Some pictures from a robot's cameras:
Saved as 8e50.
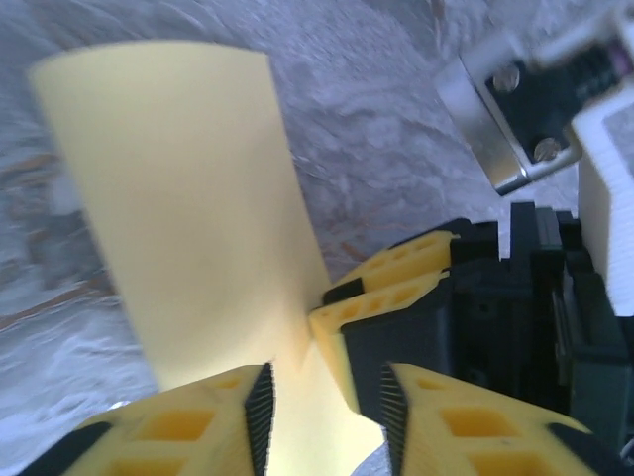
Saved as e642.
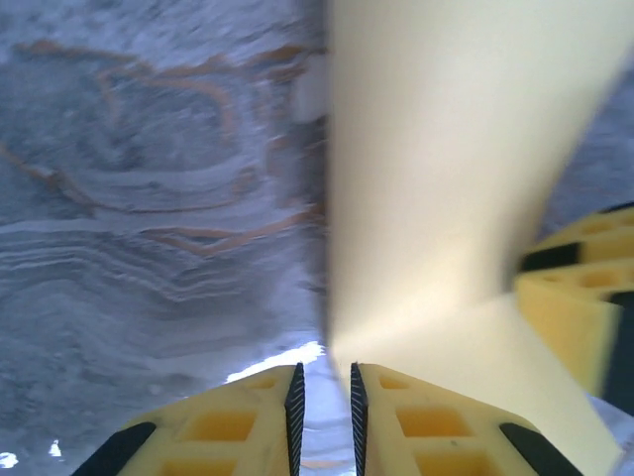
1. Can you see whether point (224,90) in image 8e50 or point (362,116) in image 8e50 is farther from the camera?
point (362,116) in image 8e50
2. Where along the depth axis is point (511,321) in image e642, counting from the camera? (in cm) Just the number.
15.8
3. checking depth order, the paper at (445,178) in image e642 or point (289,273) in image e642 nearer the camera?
point (289,273) in image e642
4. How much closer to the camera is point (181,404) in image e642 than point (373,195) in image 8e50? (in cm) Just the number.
12.2
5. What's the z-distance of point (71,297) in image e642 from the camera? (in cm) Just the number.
8.6
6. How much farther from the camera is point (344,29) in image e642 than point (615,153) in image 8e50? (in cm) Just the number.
2.2
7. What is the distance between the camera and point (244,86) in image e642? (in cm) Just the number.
9.7
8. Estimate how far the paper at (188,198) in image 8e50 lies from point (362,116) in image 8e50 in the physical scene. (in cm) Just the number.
9.3
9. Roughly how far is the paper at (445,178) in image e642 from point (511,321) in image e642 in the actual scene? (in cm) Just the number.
6.9
